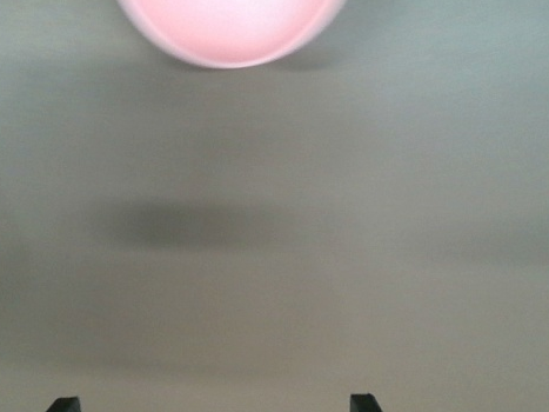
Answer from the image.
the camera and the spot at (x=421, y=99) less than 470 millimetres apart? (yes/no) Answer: Yes
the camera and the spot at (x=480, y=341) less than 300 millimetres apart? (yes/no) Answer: No
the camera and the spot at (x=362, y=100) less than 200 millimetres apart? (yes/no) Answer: No
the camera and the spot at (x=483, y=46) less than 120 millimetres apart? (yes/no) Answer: No
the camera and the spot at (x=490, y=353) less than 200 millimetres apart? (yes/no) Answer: No
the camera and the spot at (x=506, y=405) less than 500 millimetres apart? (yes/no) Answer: Yes
